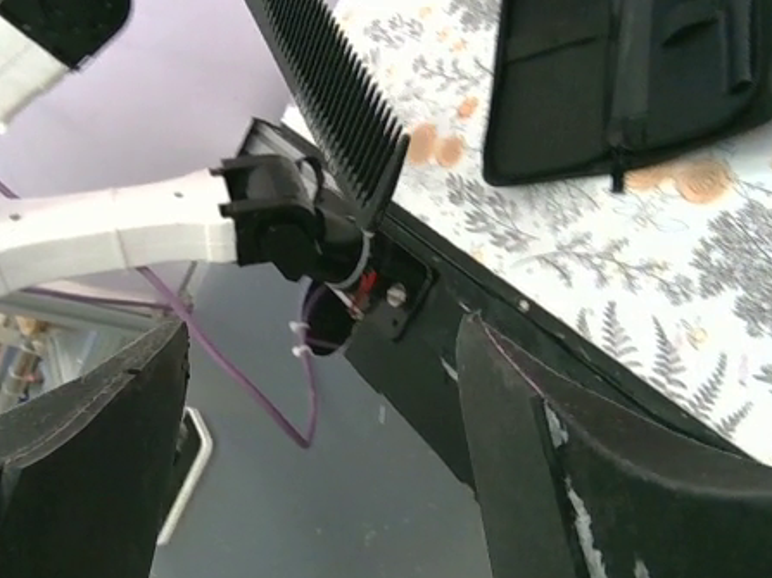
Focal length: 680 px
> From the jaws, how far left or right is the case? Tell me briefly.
It comes to 8.2 in to the right.
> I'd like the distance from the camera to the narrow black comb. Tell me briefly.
6.7 in or so.
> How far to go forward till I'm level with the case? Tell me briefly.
Something like 12.1 in.
